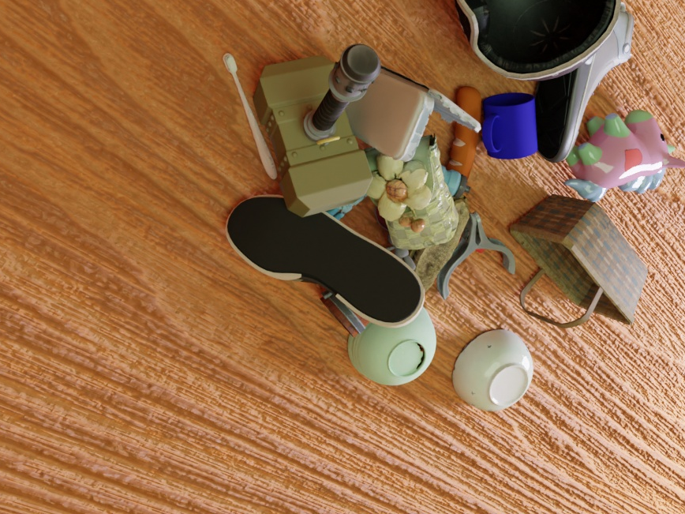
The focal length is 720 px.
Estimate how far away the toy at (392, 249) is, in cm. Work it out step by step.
Edges: (376, 218), (415, 267)
Real size across the view ~ 9.6 cm
Size in the image = sqrt((415 - 376)**2 + (267 - 218)**2) = 63 px
Distance = focal length * real size / size in the image = 720 * 9.6 / 63 = 109.7 cm
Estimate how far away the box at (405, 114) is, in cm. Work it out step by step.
Edges: (381, 68), (477, 132)
Real size across the view ~ 15.4 cm
Size in the image = sqrt((477 - 381)**2 + (132 - 68)**2) = 115 px
Distance = focal length * real size / size in the image = 720 * 15.4 / 115 = 96.4 cm
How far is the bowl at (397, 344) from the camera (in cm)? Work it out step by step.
Edges: (351, 362), (436, 337)
Real size across the view ~ 14.4 cm
Size in the image = sqrt((436 - 351)**2 + (362 - 337)**2) = 89 px
Distance = focal length * real size / size in the image = 720 * 14.4 / 89 = 116.5 cm
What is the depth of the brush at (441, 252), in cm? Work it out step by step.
Edges: (466, 199), (417, 277)
Real size across the view ~ 14.7 cm
Size in the image = sqrt((466 - 417)**2 + (277 - 199)**2) = 92 px
Distance = focal length * real size / size in the image = 720 * 14.7 / 92 = 115.0 cm
